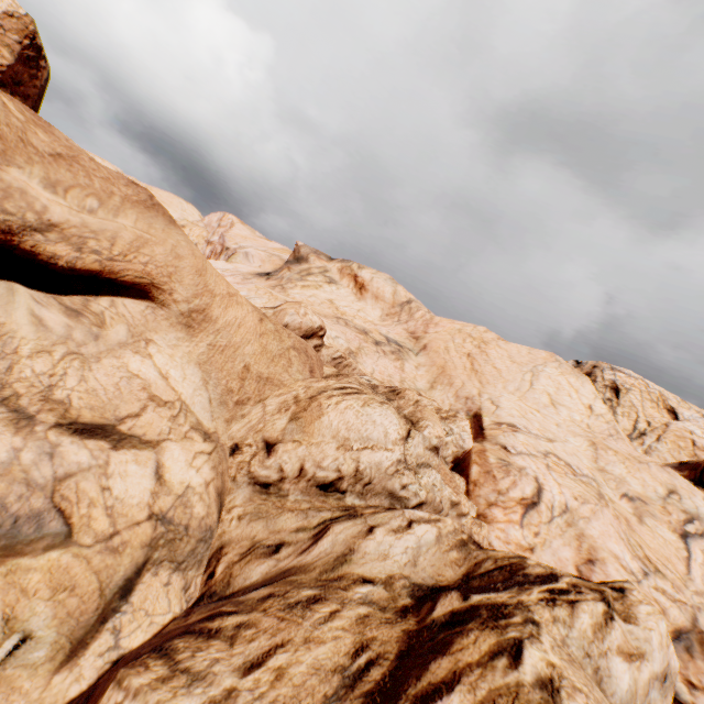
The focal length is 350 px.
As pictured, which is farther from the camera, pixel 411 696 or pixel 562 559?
pixel 562 559

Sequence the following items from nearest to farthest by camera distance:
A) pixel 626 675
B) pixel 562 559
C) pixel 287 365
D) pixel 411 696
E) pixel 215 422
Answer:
pixel 411 696
pixel 626 675
pixel 215 422
pixel 287 365
pixel 562 559

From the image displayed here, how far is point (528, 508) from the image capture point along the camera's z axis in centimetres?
1418

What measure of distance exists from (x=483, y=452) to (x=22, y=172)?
1816cm

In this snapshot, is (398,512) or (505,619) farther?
(398,512)

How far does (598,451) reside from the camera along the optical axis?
1742 centimetres

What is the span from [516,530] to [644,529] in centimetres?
505

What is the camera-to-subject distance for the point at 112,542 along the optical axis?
253 inches

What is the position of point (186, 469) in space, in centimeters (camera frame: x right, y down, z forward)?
(-402, 285, 855)

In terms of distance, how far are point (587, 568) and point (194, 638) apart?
1395 centimetres

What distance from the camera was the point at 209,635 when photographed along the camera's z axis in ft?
15.9

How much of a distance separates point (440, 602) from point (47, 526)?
651 centimetres

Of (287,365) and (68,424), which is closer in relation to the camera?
(68,424)

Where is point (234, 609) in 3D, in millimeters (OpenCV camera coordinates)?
(-1829, 4028, 5496)

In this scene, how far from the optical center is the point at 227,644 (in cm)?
473

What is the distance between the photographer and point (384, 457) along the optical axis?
9.64m

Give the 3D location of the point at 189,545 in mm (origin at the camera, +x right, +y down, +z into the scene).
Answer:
(-3630, 4319, 7875)

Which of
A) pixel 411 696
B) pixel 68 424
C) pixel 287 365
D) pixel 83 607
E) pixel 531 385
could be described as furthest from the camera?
pixel 531 385

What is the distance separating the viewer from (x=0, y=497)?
5727 mm

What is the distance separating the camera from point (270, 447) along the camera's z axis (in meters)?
10.1

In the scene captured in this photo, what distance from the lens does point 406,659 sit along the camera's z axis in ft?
13.9

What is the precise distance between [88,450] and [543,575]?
8018mm

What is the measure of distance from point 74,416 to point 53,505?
181cm
